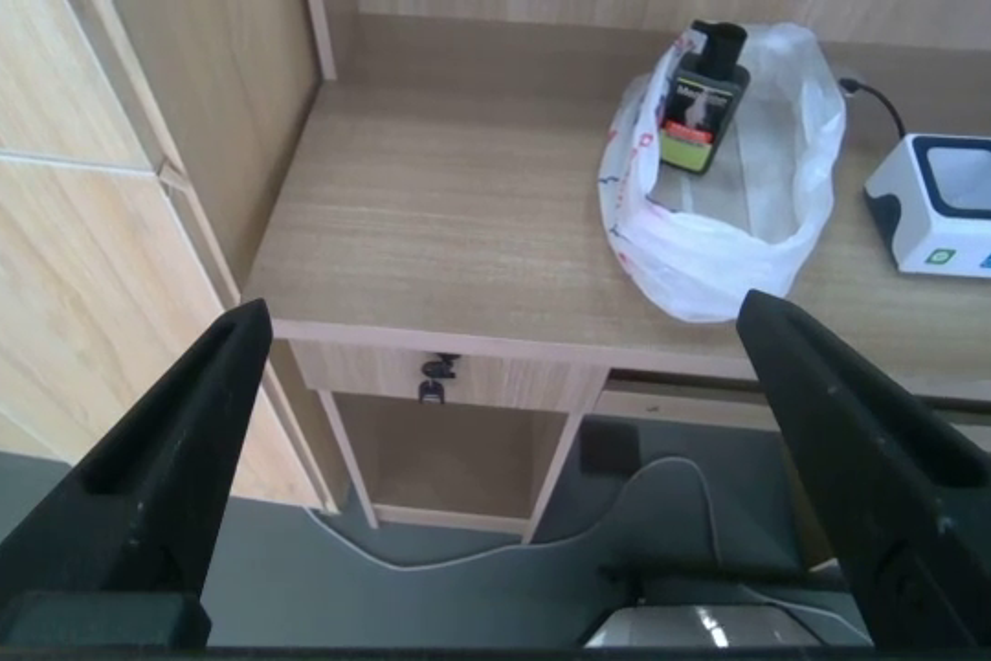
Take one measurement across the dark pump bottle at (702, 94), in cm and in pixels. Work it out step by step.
Actual size: about 6.0 cm
Edges: (672, 82), (735, 107)
Apparent size = sqrt((735 - 672)^2 + (107 - 82)^2) = 68 px
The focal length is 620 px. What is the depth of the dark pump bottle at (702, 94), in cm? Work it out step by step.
Distance = focal length * actual size / apparent size = 620 * 6.0 / 68 = 54.7 cm
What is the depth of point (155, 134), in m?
0.431
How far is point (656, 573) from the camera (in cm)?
108.8
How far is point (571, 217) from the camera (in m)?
0.575
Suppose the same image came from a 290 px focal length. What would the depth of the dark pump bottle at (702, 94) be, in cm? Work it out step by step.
Distance = focal length * actual size / apparent size = 290 * 6.0 / 68 = 25.6 cm
